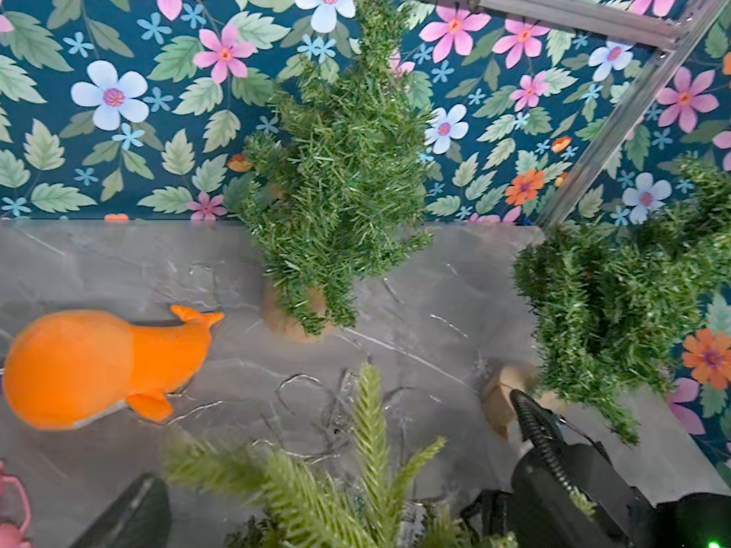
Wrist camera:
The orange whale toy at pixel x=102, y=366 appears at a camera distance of 45 cm.
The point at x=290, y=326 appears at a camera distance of 62 cm.
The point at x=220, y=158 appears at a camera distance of 67 cm.
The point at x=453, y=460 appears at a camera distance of 60 cm.
